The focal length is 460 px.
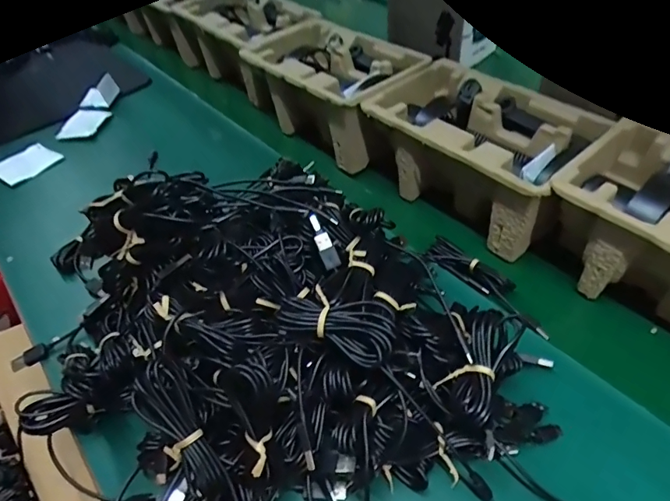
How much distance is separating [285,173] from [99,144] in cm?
44.7

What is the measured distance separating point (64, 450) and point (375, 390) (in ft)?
0.884

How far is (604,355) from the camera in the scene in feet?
1.446

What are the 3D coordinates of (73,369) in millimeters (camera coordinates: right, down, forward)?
(-182, 83, 323)

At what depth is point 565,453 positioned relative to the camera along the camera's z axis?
0.339 m

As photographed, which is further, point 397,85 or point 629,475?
point 397,85

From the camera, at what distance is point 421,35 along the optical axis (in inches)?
29.65

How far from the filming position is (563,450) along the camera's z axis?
0.340m

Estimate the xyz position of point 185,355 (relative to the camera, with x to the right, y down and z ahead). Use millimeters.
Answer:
(-116, 82, 361)

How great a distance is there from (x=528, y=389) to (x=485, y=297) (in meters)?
0.101

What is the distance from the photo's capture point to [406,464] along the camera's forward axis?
314 millimetres

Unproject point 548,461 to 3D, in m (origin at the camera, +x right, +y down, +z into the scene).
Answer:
(0.154, 0.152, 0.335)

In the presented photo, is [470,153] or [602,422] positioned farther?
[470,153]

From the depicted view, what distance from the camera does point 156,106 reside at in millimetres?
800

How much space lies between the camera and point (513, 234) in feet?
1.466

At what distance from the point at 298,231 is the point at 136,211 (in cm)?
13.6

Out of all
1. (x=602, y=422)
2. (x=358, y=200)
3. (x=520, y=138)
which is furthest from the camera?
(x=358, y=200)

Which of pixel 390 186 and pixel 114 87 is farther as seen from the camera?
pixel 114 87

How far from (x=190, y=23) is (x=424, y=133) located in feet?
1.574

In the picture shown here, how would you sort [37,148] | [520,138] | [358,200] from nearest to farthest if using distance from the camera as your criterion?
[520,138] < [358,200] < [37,148]

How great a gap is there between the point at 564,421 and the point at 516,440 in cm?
4.4

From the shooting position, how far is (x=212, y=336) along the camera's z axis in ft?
1.064

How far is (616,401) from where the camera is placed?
363 mm
